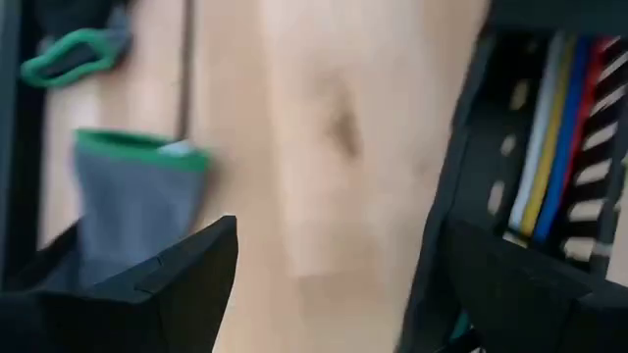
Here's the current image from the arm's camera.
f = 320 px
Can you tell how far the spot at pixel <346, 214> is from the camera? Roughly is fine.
16 cm.
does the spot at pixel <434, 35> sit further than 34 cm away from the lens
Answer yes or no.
No.
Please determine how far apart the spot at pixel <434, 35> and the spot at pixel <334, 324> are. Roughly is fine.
15 cm.
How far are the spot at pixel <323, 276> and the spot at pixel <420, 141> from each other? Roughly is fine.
8 cm.
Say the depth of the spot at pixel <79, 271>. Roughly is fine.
18 cm.
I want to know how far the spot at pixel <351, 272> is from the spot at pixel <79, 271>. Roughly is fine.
15 cm.
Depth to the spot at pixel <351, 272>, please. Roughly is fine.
16 cm.
